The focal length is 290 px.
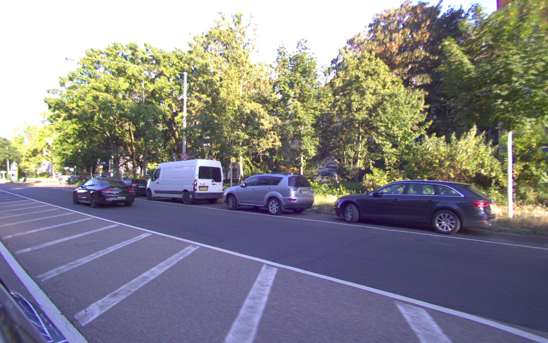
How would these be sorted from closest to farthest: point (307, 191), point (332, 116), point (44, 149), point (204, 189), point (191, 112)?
point (307, 191), point (204, 189), point (332, 116), point (191, 112), point (44, 149)

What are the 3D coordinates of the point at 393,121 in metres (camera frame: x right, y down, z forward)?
(6.49, -2.67, 16.04)

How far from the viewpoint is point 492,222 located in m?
7.42

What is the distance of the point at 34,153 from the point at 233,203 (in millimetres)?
72492

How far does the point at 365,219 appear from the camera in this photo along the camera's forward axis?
9484 millimetres

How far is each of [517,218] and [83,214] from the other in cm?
1562

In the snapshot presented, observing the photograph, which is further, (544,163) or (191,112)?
(191,112)

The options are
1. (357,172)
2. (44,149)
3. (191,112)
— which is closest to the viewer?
(357,172)

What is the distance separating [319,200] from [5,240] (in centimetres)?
1095

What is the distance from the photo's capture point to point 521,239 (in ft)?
24.6

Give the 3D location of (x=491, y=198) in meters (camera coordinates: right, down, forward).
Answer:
(5.92, 0.72, 8.04)

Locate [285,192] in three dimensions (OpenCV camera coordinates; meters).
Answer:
(0.44, 0.78, 11.43)

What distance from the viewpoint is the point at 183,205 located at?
1620 cm

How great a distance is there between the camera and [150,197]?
18771 mm

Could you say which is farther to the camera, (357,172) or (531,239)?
(357,172)

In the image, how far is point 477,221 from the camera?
7.54m

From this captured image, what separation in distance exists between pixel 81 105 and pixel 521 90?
3064 centimetres

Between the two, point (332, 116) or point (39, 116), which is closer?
point (332, 116)

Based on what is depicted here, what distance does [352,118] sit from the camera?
21.2 meters

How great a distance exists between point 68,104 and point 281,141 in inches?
750

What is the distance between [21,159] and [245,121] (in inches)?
3407

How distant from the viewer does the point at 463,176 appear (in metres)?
14.3

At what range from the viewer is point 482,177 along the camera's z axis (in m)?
14.0
